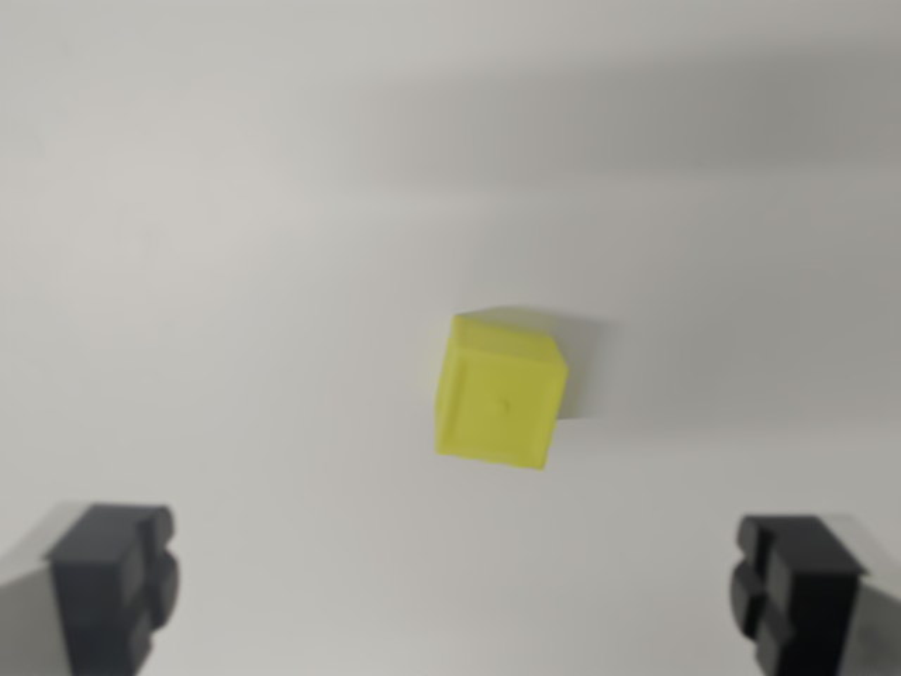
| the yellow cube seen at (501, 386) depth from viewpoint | 33.3cm. |
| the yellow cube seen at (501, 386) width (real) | 5.7cm. |
